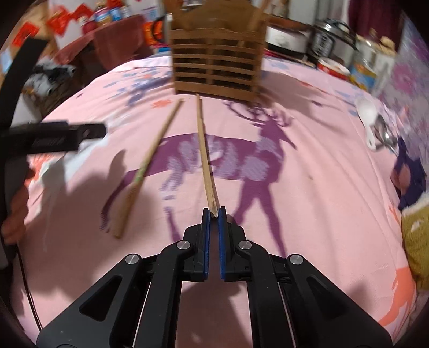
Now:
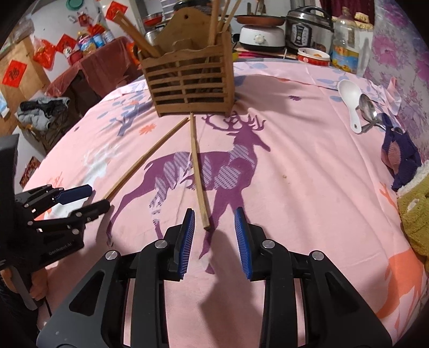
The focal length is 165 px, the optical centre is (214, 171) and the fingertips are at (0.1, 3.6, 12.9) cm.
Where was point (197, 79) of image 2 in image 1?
[226, 62]
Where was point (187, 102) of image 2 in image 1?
[210, 84]
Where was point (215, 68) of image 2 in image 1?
[249, 54]
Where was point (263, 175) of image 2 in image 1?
[291, 172]
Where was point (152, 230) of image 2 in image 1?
[164, 220]
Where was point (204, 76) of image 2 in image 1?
[235, 60]
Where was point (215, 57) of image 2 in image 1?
[252, 43]
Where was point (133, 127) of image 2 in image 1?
[145, 100]
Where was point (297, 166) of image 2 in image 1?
[325, 169]
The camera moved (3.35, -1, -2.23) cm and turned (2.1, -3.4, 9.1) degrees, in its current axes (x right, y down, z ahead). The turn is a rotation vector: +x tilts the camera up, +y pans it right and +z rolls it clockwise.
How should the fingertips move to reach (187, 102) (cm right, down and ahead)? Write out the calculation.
Match in image 1: (210, 84)
Lens distortion: large, but it mostly cancels out here
With the camera's turn undone = (210, 84) rotated by (-2.1, 3.4, -9.1) degrees = (207, 93)
Parallax in x = 207 − 187 = 20 px
Pixels from centre = 207 − 214 = -7 px
Depth = (focal length × move right − pixels from centre × move ahead) ÷ parallax = (165 × 3.35 − (-7) × (-2.23)) ÷ 20 = (552.75 − 15.61) ÷ 20 = 537.14 ÷ 20 = 26.9 cm
Right of the camera ≈ -4.9 cm
Down from the camera ≈ -11.9 cm
Offset = (right, down, depth) − fingertips = (-4.9, -11.9, 26.9) − (0.1, 3.6, 12.9) = (-5.0, -15.5, 14.0) cm
Would closing now pinch that exact spot? no
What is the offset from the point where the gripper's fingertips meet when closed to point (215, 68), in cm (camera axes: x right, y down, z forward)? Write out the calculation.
Match in image 1: (249, 54)
Lens distortion: too large to triangulate
Depth by eye ≈ 20.9 cm
Right of the camera ≈ 0.1 cm
Down from the camera ≈ -15.0 cm
Offset = (right, down, depth) − fingertips = (0.1, -15.0, 20.9) − (0.1, 3.6, 12.9) = (0.0, -18.6, 8.0) cm
Would closing now pinch that exact spot? no
